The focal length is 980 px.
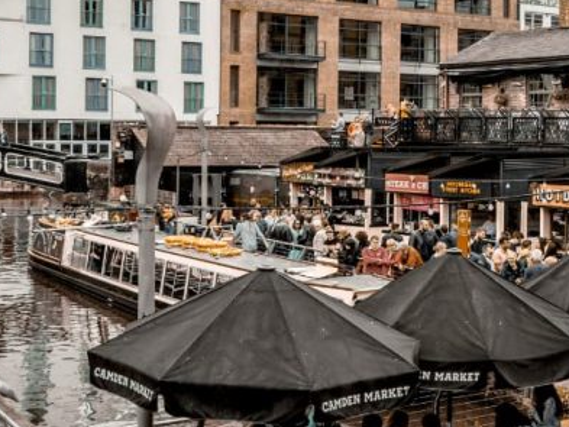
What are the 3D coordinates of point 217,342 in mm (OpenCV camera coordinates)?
(-556, 1092, 8482)

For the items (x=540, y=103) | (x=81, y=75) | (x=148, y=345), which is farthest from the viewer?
(x=81, y=75)

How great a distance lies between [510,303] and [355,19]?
56748 mm

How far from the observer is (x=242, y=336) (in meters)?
8.50

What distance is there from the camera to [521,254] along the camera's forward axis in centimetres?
2243

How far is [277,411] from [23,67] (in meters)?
54.9

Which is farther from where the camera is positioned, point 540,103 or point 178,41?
point 178,41

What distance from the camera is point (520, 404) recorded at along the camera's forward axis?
1040 centimetres

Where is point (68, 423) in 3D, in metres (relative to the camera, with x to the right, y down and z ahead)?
(-4.03, 3.93, 19.03)

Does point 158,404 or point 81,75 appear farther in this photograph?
point 81,75

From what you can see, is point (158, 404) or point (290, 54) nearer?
point (158, 404)

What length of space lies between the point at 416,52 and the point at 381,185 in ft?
110

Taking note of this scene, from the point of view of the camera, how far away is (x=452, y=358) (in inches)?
378

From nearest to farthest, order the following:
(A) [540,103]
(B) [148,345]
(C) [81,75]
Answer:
(B) [148,345] < (A) [540,103] < (C) [81,75]

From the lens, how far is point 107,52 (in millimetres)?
61699

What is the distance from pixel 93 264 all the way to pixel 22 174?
14.8ft

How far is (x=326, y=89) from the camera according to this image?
64187 mm

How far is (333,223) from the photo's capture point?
37.2 metres

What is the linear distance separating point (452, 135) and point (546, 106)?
3.53 metres

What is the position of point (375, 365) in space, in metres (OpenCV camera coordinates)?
(0.79, 1.30, 8.42)

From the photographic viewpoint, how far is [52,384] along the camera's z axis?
876 inches

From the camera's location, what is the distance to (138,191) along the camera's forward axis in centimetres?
1051

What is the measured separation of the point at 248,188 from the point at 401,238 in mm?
21357
